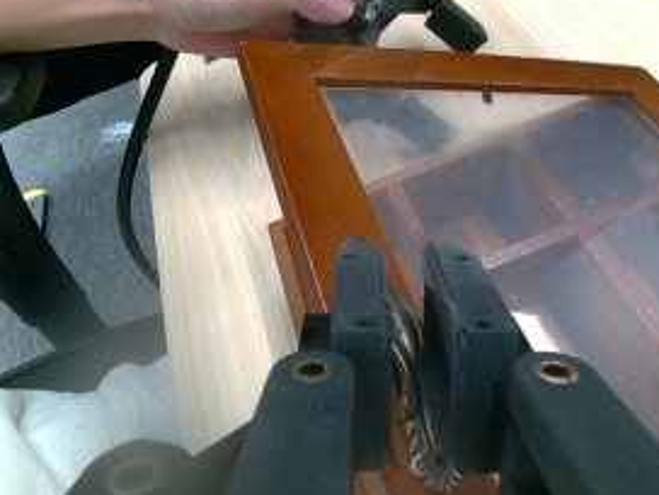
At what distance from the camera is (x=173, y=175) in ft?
1.263

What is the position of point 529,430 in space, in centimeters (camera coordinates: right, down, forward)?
(2.5, 2.3, 6.5)

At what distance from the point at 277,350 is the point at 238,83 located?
0.242 m

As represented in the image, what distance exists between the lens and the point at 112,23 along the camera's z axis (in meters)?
0.327

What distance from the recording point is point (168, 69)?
39.9 cm

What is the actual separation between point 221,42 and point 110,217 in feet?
3.853

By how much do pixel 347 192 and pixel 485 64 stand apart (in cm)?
14.0

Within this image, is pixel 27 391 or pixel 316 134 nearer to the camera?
pixel 316 134

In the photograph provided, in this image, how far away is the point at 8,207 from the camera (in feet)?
1.351

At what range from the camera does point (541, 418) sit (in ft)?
0.203

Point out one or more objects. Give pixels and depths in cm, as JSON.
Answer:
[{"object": "small metal clasp", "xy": [417, 416], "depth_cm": 9.8}]

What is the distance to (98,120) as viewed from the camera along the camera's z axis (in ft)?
5.456

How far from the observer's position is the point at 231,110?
1.347ft

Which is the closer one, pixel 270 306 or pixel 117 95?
pixel 270 306

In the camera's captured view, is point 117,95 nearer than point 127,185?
No

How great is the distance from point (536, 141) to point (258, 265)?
0.556ft

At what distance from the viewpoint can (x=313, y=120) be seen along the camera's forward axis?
0.207 m

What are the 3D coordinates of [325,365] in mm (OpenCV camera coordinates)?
(0, 16, 72)
